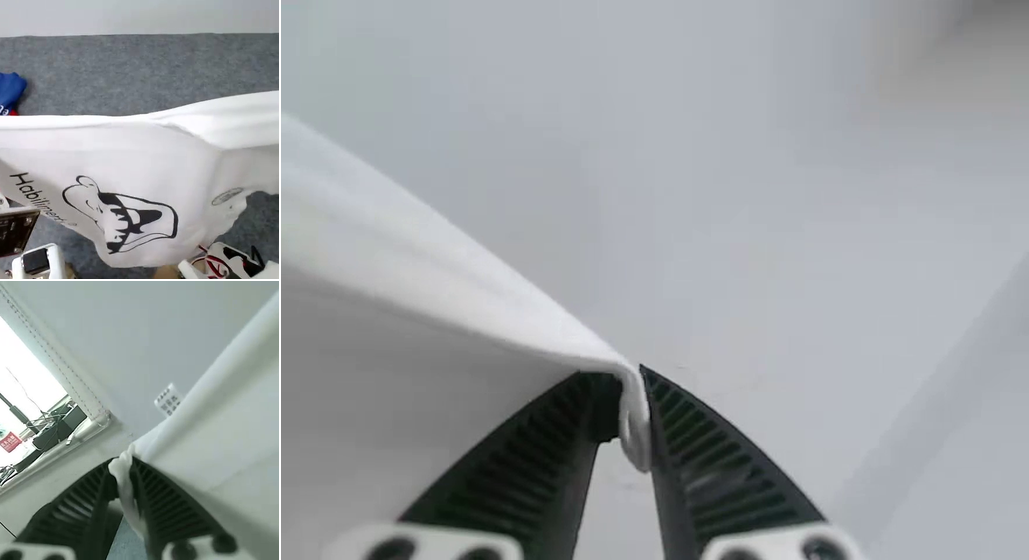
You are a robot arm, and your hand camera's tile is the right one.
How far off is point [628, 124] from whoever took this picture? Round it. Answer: 0.30 metres
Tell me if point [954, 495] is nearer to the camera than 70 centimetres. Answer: Yes
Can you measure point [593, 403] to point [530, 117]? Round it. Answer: 0.21 metres
